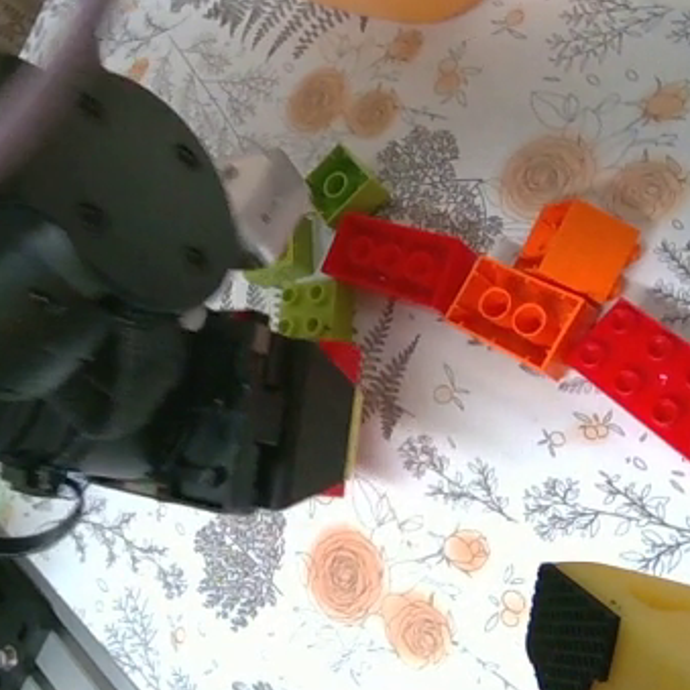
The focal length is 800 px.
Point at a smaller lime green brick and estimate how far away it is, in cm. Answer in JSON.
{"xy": [340, 184], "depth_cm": 39.7}
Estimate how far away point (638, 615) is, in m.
0.074
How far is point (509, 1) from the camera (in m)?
0.383
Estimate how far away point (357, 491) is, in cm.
35.8
